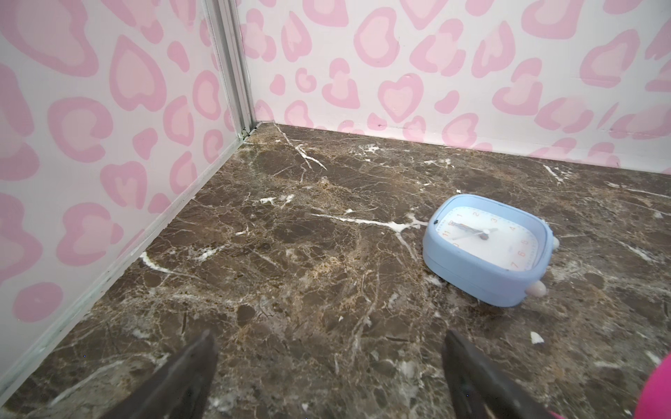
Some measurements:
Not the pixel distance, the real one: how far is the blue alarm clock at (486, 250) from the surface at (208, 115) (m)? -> About 0.431 m.
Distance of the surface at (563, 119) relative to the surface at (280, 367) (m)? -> Approximately 0.512 m.
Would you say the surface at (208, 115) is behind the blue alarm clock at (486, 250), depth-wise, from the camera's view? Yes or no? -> Yes
